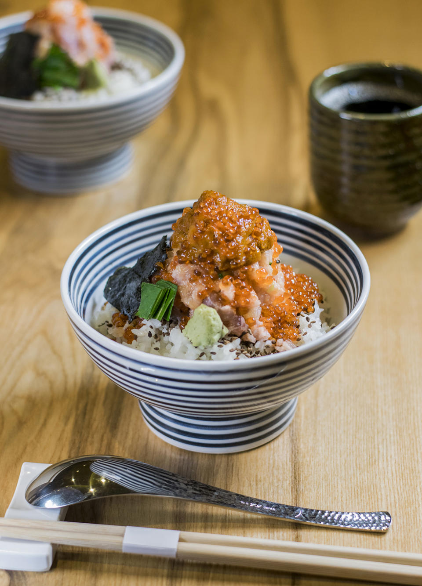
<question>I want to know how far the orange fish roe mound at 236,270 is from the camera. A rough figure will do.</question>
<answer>From where the picture was taken, the orange fish roe mound at 236,270 is about 0.45 metres away.</answer>
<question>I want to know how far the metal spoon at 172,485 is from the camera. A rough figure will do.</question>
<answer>From where the picture was taken, the metal spoon at 172,485 is about 0.43 metres away.</answer>
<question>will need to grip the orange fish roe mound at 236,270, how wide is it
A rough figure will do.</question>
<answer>To grasp the orange fish roe mound at 236,270, the gripper must open about 0.06 metres.</answer>
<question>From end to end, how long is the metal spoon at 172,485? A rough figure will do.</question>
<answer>Measured end to end, the metal spoon at 172,485 is approximately 0.16 metres.</answer>
